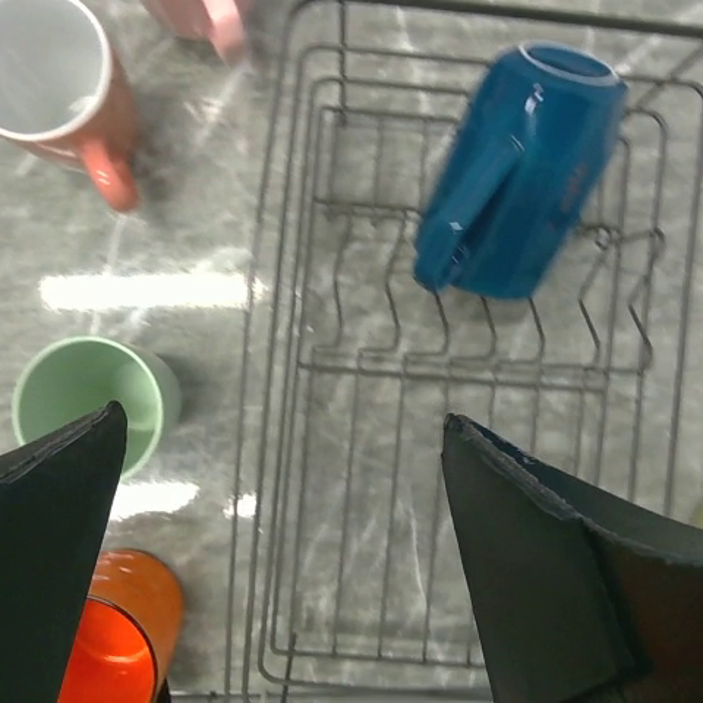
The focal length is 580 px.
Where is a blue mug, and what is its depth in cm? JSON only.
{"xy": [539, 132], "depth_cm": 25.6}
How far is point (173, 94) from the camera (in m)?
0.398
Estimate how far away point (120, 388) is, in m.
0.397
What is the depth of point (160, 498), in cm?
39.9
